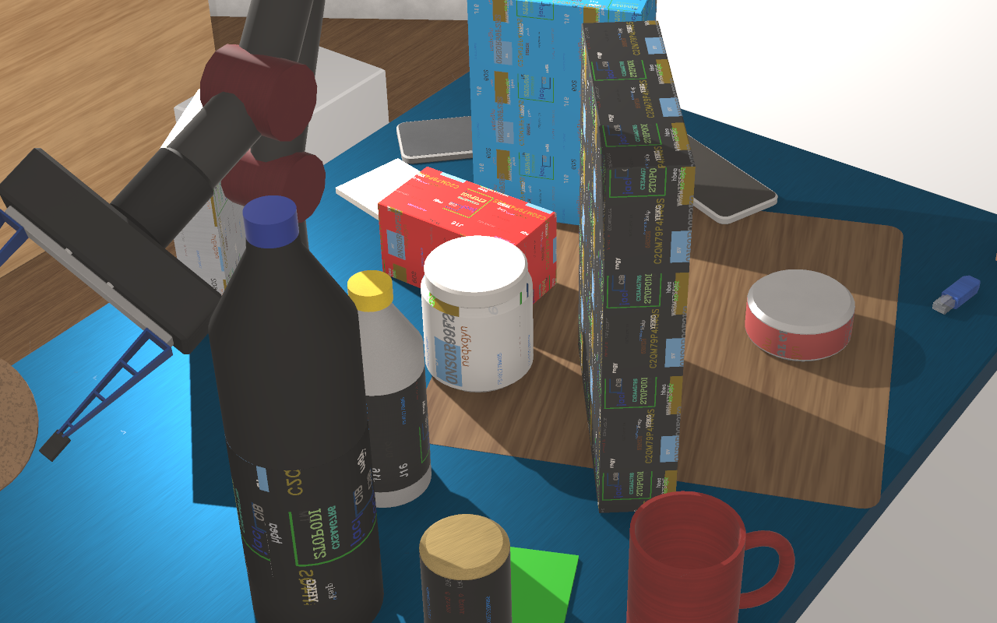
- From where this photo was taken, how far away is the can @ (799,315)?
[1] 2.2 feet
[2] 4.2 feet
- 2
- Find the depth of the spot at pixel (655,75).
[1] 3.5 feet
[2] 0.7 feet
[3] 1.6 feet
- 1
- Give me the range from the camera to the mug @ (695,545).
[1] 24.0 feet
[2] 6.6 feet
[3] 3.5 feet
[4] 12.6 feet
- 3
- From the mug @ (695,545), how far is the plug @ (956,294)?
[1] 0.7 feet
[2] 1.3 feet
- 2
- Could you work out the distance between the can @ (799,315) and the jar @ (477,314)?
[1] 0.5 feet
[2] 0.9 feet
- 2
- Say how far the spot at pixel (655,75) is from the spot at pixel (677,382).
[1] 6.8 feet
[2] 1.4 feet
[3] 0.7 feet
[4] 3.1 feet
- 3
- I'm trying to figure out if the plug @ (956,294) or the spot at pixel (330,26) is closer to the camera. Which?
[1] the plug @ (956,294)
[2] the spot at pixel (330,26)
- 1
- How far apart are the spot at pixel (302,614) and the spot at pixel (330,26) in real space, point to point?
[1] 6.3 feet
[2] 13.7 feet
[3] 9.3 feet
[4] 20.3 feet
- 3
